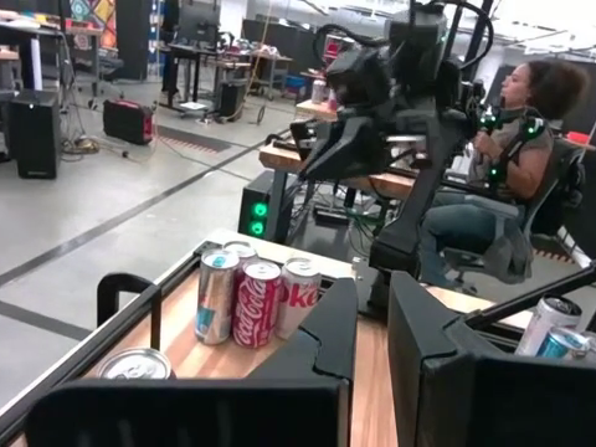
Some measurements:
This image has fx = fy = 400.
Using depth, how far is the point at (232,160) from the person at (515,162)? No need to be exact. approx 3.2 m
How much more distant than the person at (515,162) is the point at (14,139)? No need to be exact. By about 1.3 m.
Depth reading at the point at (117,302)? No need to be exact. It's 0.7 m away.
